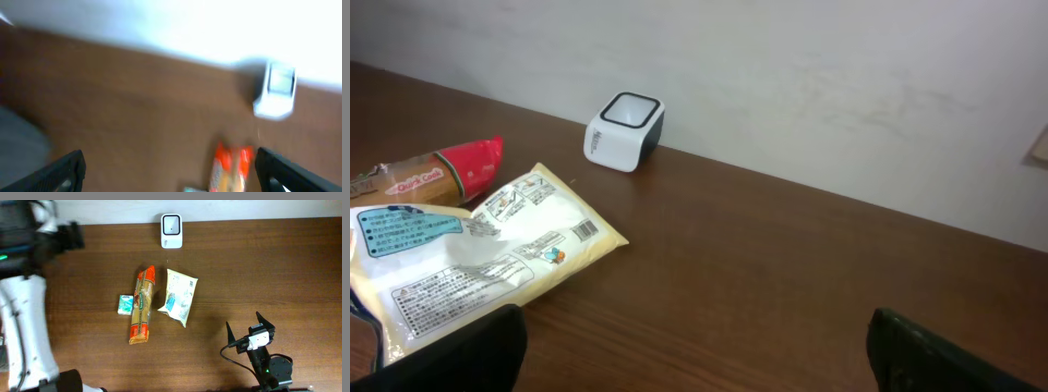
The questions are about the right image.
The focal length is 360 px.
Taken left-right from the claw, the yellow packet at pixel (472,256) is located 17.0 centimeters left.
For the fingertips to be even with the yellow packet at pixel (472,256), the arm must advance 14.9 centimeters.
